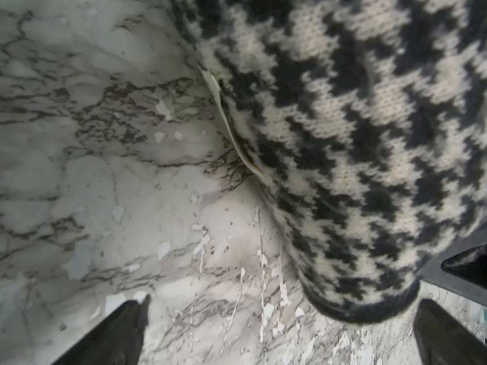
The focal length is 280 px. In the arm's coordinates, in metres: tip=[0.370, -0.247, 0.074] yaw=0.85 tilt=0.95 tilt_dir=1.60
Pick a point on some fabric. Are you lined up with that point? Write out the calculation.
Fabric: pixel (337, 7)
Where the gripper would land if lowered vertically: (192, 275)
Error right in the picture ~ -0.022 m (measured in the arm's xy plane; from this camera angle, the point appears right of the landing spot)
Error up in the picture ~ 0.075 m
Picture right, in the arm's axes = (cos(yaw), sin(yaw)) = (cos(0.85), sin(0.85)) = (0.660, 0.751)
Picture up, in the arm's axes = (-sin(yaw), cos(yaw)) = (-0.751, 0.660)
Move = error right * picture right + error up * picture up = -0.022 * (0.660, 0.751) + 0.075 * (-0.751, 0.660) = (-0.071, 0.033) m
Goal = tip + move = (0.370, -0.247) + (-0.071, 0.033) = (0.299, -0.214) m
Distance to move = sqrt((-0.071)**2 + 0.033**2) = 0.078 m
Lined up (within 0.02 m)? 0.078 >= 0.02, so no
